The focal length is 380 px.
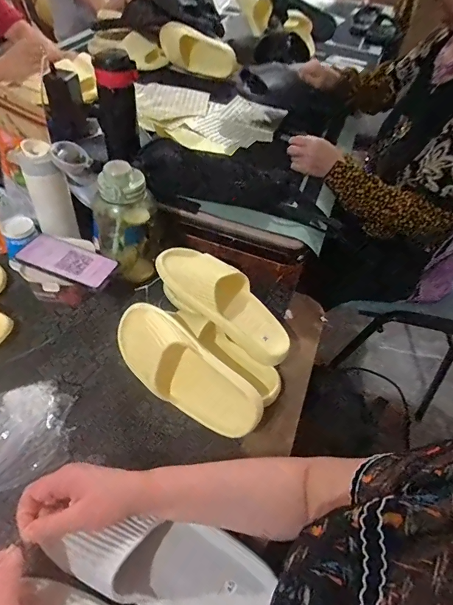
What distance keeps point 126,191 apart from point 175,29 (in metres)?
0.743

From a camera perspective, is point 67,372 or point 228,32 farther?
point 228,32

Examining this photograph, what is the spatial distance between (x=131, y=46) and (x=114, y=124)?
61.0 cm

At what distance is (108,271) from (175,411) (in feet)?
0.858

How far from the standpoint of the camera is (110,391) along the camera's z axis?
564mm

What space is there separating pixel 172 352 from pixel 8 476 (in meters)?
0.250

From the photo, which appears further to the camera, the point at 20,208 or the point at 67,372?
the point at 20,208

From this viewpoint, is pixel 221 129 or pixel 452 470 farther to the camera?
pixel 221 129

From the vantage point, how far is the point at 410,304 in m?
0.976

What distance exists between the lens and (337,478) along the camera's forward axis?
0.429 m

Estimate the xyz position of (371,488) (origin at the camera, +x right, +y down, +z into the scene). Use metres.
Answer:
(0.125, 0.161, 0.328)

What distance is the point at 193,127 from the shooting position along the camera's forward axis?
3.008 feet

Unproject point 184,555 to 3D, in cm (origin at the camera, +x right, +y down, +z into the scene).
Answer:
(-4.7, 28.3, 42.4)

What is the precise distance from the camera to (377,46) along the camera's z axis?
1.493 meters

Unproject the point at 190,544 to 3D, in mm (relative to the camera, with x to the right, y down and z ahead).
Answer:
(-40, 274, 432)

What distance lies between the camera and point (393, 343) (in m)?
1.539

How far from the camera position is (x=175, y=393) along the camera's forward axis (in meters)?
0.546

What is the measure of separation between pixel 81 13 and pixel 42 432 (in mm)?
1707

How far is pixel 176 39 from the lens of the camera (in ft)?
3.482

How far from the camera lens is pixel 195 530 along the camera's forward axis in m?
0.439

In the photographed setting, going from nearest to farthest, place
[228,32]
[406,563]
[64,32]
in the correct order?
[406,563] → [228,32] → [64,32]

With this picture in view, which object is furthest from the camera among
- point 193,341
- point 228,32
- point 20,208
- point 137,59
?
point 228,32

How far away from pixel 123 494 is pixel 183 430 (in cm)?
15.5
